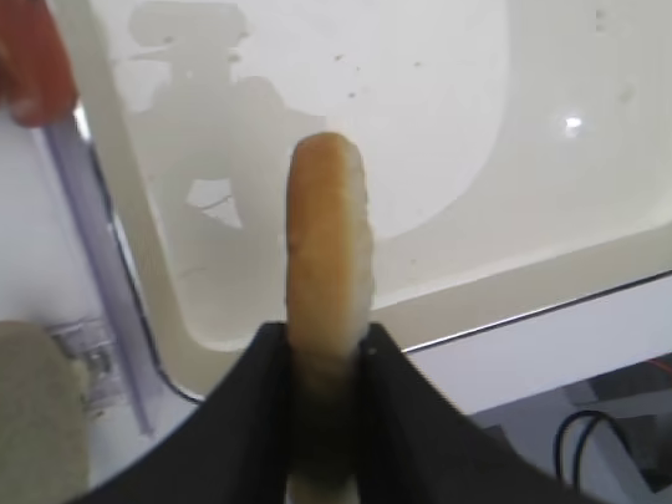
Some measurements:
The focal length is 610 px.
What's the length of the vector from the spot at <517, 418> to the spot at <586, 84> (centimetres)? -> Close to 26.0 cm.
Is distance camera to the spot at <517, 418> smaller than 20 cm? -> no
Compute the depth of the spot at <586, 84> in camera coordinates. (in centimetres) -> The camera is 25.1 cm from the spot at <586, 84>.
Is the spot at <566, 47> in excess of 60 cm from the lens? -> no
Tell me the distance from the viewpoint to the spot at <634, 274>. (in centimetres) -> 26.3 cm.
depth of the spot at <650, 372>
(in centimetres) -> About 39.1 cm.
